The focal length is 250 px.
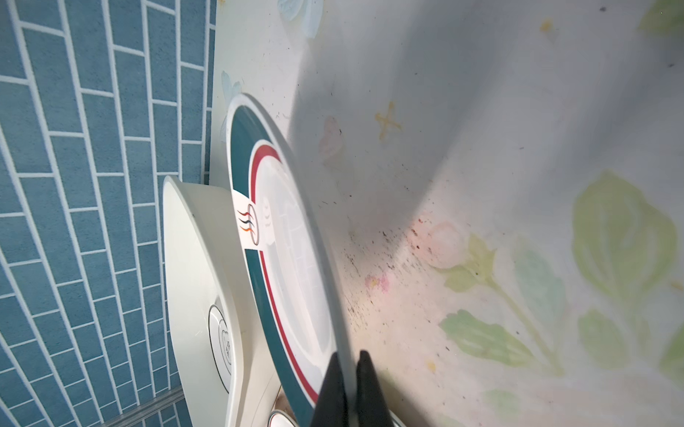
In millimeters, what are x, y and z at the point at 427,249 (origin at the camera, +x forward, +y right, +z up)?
(174, 61, -24)

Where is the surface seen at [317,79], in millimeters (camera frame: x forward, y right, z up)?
(243, -23, 120)

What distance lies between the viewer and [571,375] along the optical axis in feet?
0.398

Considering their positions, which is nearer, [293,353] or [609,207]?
[609,207]

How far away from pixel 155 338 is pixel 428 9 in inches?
35.45

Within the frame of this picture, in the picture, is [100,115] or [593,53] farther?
[100,115]

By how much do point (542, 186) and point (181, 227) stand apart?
0.522 meters

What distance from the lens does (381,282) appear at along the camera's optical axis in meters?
0.208

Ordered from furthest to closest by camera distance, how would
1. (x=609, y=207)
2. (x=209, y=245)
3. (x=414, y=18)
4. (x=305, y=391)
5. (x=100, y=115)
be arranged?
(x=100, y=115) → (x=209, y=245) → (x=414, y=18) → (x=305, y=391) → (x=609, y=207)

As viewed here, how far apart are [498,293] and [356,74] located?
182 millimetres

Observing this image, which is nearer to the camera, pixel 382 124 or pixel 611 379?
pixel 611 379

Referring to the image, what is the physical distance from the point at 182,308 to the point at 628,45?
2.359 ft

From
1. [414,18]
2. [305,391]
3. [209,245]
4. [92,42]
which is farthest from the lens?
[92,42]

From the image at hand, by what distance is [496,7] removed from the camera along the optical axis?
13.3cm

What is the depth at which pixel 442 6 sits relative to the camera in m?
0.152

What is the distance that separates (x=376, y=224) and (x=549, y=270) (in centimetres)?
11.4

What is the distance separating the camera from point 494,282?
144 millimetres

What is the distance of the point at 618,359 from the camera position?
109 mm

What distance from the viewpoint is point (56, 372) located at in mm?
564

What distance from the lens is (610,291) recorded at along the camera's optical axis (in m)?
0.109

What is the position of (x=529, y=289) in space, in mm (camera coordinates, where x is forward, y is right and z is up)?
(132, 102, -39)

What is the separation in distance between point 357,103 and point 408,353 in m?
0.195

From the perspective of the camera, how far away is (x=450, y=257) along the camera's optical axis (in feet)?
0.533
